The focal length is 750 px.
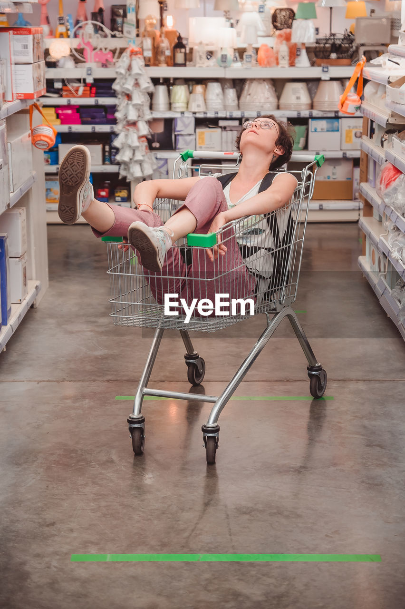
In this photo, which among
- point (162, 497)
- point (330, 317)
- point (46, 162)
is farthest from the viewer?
point (46, 162)

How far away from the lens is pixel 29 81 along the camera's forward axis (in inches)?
170

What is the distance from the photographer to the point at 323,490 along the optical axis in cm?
275

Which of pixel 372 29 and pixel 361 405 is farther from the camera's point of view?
pixel 372 29

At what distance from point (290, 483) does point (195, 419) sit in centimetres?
70

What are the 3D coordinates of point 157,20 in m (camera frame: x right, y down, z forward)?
(-0.43, -2.74, 7.21)

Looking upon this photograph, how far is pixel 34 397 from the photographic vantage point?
11.8 ft

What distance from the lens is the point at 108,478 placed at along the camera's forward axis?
284 cm

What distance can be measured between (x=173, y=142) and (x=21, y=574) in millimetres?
5695

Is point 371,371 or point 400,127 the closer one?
point 371,371

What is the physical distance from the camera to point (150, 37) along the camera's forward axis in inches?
280

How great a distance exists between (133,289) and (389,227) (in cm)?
200

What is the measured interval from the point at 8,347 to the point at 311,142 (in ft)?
13.6

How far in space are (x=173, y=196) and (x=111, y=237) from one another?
0.51 metres

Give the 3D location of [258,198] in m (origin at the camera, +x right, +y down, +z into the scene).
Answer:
(0.22, -0.42, 2.94)

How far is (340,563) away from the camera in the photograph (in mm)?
2318

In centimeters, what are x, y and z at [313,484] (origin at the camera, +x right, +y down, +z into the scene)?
(41, 67, 279)

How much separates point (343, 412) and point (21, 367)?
1.71 m

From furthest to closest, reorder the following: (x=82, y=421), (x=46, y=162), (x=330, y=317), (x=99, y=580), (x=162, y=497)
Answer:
(x=46, y=162)
(x=330, y=317)
(x=82, y=421)
(x=162, y=497)
(x=99, y=580)

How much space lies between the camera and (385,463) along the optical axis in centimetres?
295

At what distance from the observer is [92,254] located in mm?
6352

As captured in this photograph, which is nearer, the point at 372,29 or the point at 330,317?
the point at 330,317

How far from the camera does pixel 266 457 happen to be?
3.01 meters
